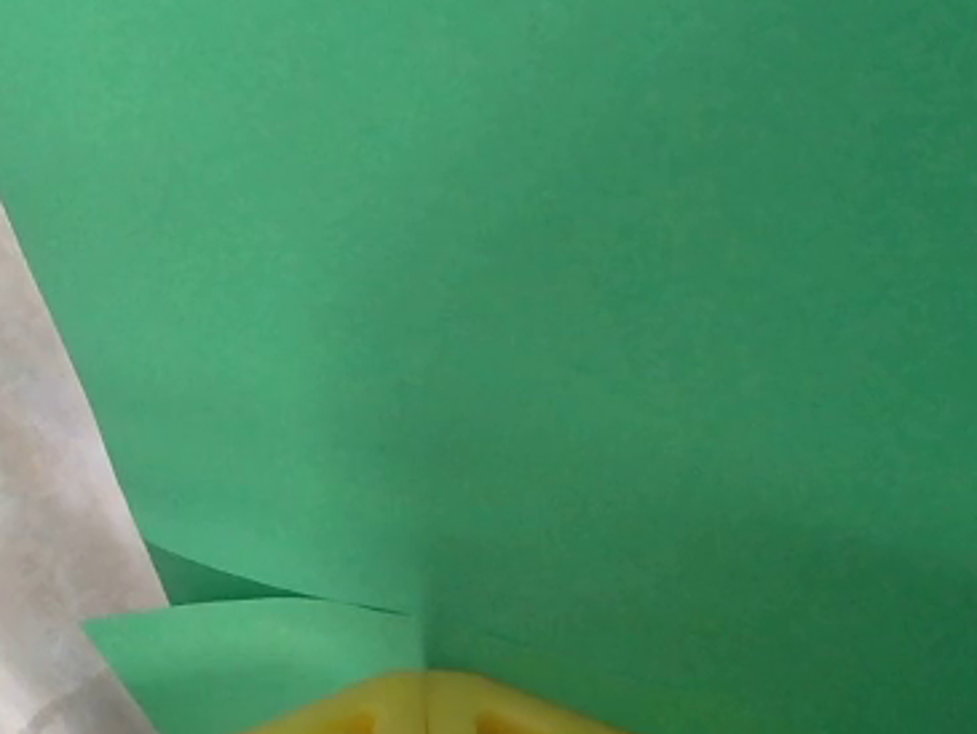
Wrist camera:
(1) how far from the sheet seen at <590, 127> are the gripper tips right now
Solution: 5.8 cm.
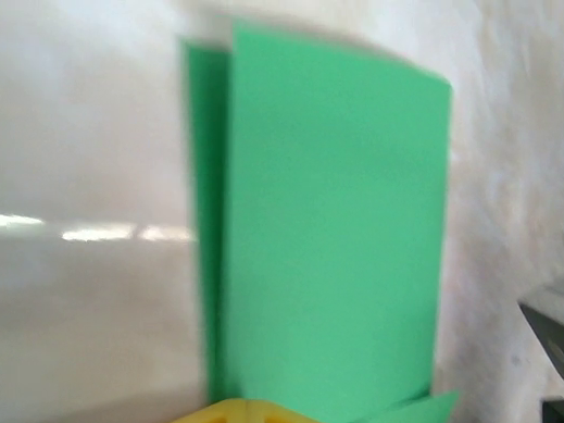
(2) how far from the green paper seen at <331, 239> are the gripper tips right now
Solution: 4.7 cm.
